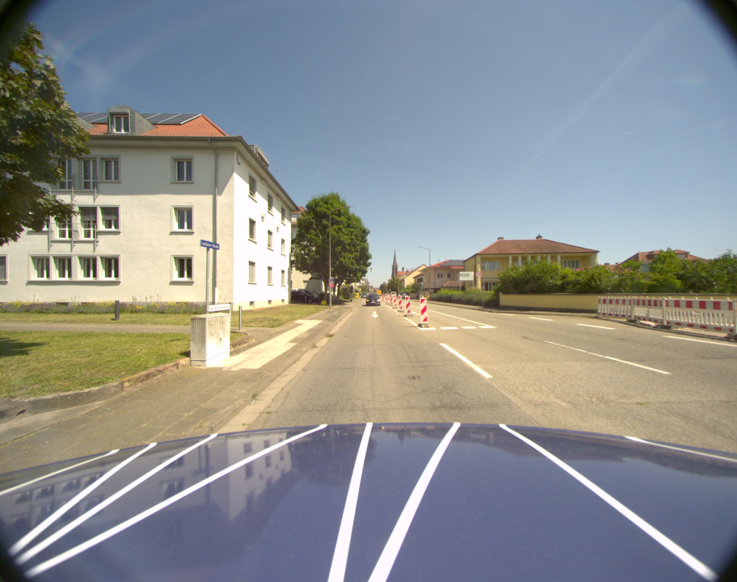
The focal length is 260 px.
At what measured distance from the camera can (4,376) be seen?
13.5ft

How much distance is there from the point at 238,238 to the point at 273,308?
6.11 meters

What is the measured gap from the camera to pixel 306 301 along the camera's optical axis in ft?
104

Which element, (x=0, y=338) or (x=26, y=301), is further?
(x=26, y=301)

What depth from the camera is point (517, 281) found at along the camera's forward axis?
19491 millimetres

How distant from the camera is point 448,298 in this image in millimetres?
35533

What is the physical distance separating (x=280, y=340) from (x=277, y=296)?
1565 centimetres

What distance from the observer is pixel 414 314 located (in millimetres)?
17511

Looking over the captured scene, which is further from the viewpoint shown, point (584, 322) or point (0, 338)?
point (584, 322)

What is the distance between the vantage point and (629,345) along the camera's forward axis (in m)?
7.05

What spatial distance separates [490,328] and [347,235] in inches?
794

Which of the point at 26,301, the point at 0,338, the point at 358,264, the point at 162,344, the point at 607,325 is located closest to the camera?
the point at 162,344

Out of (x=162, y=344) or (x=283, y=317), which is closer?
(x=162, y=344)

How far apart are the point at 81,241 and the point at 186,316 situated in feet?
29.2

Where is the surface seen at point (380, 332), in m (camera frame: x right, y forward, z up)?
(0.44, 10.47, -1.54)

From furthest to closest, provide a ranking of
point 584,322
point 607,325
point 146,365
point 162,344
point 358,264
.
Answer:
point 358,264, point 584,322, point 607,325, point 162,344, point 146,365

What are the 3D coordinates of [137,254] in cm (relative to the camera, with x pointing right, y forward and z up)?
(-1403, 1564, 236)

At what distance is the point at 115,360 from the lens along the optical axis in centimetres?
513

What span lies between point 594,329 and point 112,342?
16221mm

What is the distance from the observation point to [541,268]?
17211mm

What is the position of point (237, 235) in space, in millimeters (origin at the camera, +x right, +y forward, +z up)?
(-8262, 16142, 3629)

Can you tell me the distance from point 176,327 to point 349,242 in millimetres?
18254

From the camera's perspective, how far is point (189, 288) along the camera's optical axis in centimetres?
1571
